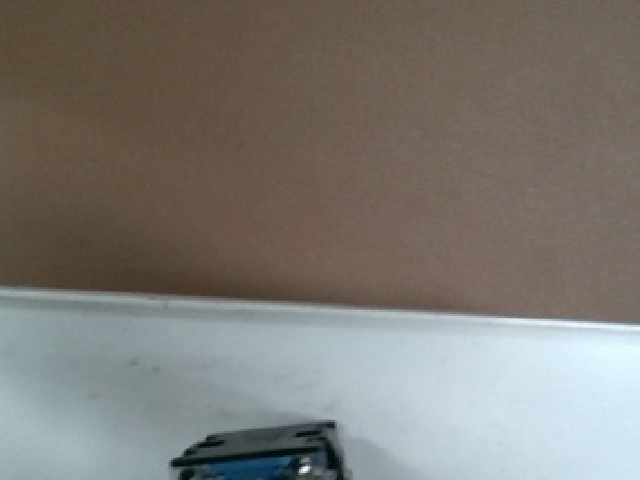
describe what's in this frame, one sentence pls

A slightly blurry view of a plain brown surface above a pale, whitish one, with a black and blue mechanical-looking part poking in at the bottom edge.

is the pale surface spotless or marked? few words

Marked, a few small dark specks

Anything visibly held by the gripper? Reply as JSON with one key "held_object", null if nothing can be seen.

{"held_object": null}

At what distance from the camera does the spot at 516,157 appear?

approximately 30.1 centimeters

Range to the point @ 11,401?

approximately 21.5 centimeters

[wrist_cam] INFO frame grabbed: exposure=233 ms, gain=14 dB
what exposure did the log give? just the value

233 ms

